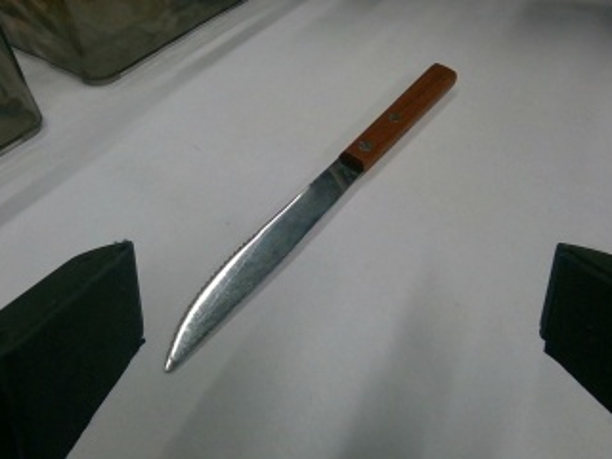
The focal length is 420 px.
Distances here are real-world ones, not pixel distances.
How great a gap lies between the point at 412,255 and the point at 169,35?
17.9cm

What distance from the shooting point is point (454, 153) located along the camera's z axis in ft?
0.660

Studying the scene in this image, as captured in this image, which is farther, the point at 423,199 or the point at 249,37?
the point at 249,37

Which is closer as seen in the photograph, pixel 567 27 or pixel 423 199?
pixel 423 199

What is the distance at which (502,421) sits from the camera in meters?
0.125

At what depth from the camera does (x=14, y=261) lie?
0.141 m

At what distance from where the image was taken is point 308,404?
0.123 metres

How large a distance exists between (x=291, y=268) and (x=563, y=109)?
19.1 centimetres

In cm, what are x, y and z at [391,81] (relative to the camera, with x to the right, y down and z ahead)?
(4.8, -8.4, 23.5)

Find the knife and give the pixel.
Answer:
[282, 230]

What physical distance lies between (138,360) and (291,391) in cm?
4.7

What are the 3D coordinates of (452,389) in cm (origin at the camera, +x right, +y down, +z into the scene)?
(4.6, 5.0, 13.0)

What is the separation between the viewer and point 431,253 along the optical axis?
16.2cm

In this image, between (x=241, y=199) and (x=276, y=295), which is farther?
(x=241, y=199)

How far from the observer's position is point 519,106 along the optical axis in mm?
232

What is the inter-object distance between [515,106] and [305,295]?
0.173 m

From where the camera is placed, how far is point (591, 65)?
0.882ft

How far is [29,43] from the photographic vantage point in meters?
0.206
